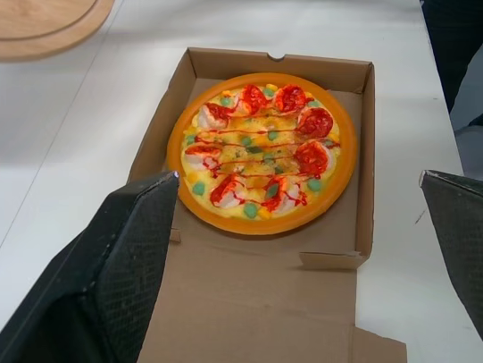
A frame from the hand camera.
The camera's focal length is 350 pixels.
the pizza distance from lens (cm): 30.2
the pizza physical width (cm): 16.3
